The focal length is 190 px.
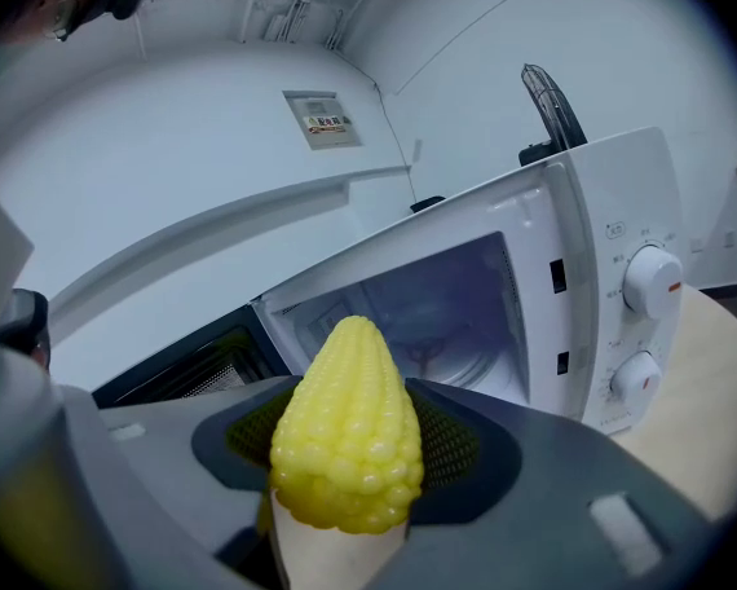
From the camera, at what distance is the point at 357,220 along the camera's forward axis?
125.9 cm

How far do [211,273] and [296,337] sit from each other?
858mm

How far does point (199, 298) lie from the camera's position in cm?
76.4

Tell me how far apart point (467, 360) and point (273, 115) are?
146.8 cm

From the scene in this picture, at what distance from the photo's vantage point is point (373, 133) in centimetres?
122.5

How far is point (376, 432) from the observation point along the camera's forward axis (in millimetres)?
63

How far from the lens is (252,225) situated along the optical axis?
0.916m

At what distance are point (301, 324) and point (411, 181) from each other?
158.5 cm

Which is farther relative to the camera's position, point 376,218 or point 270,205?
point 376,218

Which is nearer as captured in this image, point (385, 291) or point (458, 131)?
point (385, 291)

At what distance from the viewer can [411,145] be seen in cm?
134.6

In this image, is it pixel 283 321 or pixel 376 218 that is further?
pixel 376 218

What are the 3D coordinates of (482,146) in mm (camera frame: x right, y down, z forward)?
(804, -1006, 1042)

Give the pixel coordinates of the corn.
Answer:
(345, 426)

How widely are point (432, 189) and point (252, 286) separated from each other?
4.884 ft

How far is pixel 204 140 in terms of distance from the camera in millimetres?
635

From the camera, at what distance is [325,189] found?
3.759 feet

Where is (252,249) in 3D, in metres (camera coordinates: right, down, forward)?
(-0.610, -0.240, 0.917)
